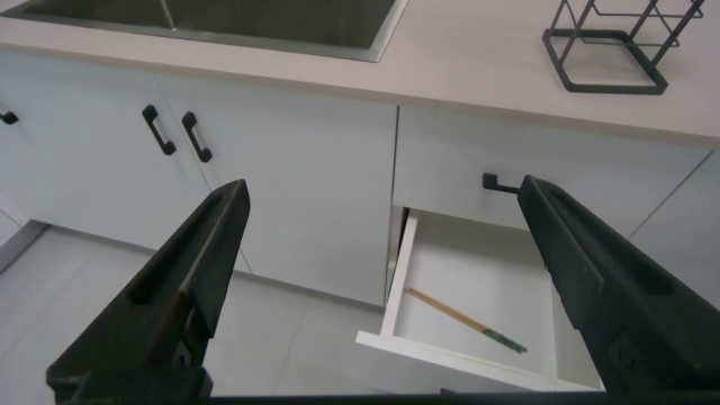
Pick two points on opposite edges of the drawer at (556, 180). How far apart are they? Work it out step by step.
Physical span ≈ 37.5 cm
Edges: (396, 158), (665, 196)
Span in the image = sqrt((665 - 396)^2 + (196 - 158)^2) = 272 px
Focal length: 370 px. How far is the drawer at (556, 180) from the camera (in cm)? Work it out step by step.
Depth = focal length * physical span / span in the image = 370 * 37.5 / 272 = 51.0 cm
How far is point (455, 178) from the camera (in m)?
0.572
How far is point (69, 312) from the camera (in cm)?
109.8
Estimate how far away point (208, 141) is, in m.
0.649
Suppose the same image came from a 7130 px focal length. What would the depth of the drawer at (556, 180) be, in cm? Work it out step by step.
Depth = focal length * physical span / span in the image = 7130 * 37.5 / 272 = 983.0 cm
